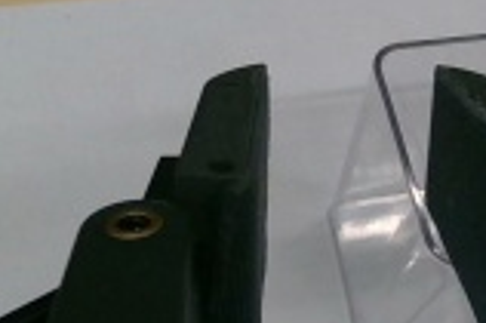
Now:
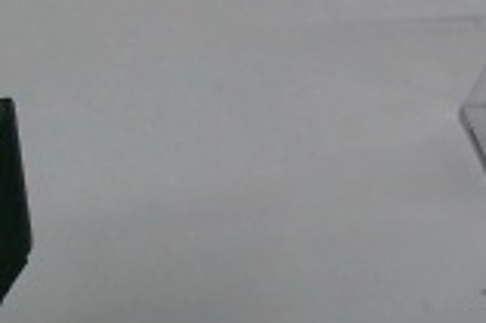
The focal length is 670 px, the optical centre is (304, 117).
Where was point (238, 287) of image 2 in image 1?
out of view
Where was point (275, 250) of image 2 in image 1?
out of view
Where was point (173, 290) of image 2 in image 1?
out of view
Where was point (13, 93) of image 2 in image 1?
hidden
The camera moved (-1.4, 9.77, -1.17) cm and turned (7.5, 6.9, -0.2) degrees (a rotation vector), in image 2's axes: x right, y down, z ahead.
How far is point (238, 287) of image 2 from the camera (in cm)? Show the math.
In image 1: out of view, so can't triangulate
Depth by eye ≈ 20.0 cm
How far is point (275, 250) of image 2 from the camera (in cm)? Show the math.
In image 1: out of view, so can't triangulate
Depth by eye ≈ 21.0 cm
